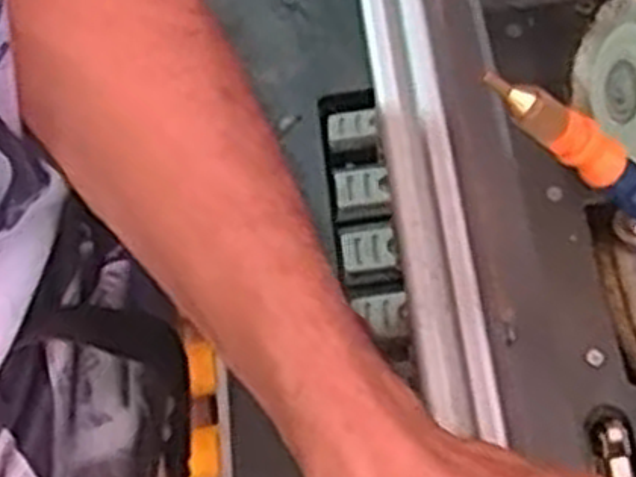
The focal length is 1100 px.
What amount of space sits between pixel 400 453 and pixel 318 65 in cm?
38.1

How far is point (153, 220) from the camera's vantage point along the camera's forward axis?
35.2 centimetres

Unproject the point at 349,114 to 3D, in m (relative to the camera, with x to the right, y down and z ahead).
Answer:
(0.019, -0.074, 0.656)

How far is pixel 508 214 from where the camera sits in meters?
0.487

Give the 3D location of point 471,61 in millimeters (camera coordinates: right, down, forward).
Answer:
(75, -87, 532)

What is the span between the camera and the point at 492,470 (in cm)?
35.4

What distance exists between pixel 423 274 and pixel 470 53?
0.136 meters

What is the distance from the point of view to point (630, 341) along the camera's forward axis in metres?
0.581

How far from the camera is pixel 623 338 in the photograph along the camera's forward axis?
22.90 inches

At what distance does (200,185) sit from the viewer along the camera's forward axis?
1.146ft

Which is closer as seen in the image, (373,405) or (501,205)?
(373,405)

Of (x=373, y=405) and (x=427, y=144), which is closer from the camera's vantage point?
(x=373, y=405)

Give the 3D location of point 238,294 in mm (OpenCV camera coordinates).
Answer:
(-24, 17, 346)

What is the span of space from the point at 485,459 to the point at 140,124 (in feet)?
0.497

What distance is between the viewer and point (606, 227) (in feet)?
1.974

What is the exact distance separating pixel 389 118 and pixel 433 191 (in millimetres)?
46

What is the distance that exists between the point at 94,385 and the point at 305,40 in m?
0.289

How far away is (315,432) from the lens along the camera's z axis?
1.116ft

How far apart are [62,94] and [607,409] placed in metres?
0.334

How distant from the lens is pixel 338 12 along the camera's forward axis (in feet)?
2.237
